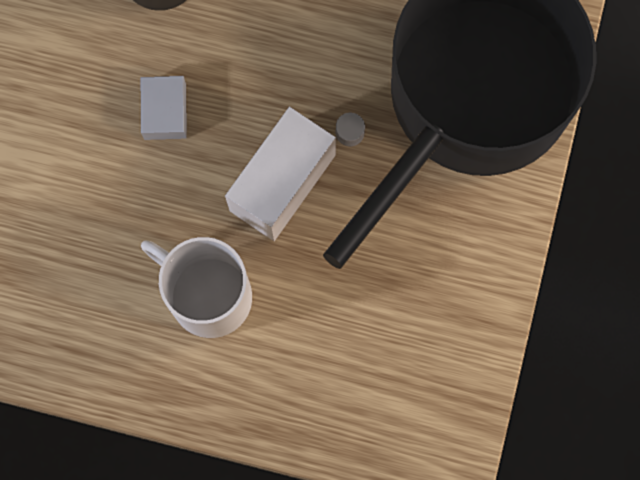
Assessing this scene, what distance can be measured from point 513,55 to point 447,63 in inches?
2.78

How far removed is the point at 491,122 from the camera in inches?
60.43

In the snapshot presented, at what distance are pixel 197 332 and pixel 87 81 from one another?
30.1 cm

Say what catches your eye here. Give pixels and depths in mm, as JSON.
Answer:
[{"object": "cylinder", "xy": [350, 129], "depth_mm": 1514}, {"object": "block", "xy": [281, 173], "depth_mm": 1455}]

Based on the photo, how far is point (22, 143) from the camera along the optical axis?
1538 millimetres

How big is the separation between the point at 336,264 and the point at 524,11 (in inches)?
15.00

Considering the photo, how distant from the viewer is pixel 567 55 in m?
1.540

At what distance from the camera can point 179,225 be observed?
4.987 ft

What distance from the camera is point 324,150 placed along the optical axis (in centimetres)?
145.9

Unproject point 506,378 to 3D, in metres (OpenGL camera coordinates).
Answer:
(0.190, -0.141, -1.487)

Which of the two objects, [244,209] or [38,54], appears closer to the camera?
[244,209]

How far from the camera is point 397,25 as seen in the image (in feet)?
4.724

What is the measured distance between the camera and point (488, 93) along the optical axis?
1541mm

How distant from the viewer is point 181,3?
61.54 inches

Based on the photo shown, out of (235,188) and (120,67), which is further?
(120,67)

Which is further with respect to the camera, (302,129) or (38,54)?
(38,54)

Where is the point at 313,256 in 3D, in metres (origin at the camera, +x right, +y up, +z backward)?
(-0.007, -0.017, -1.513)

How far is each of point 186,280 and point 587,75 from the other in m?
0.455
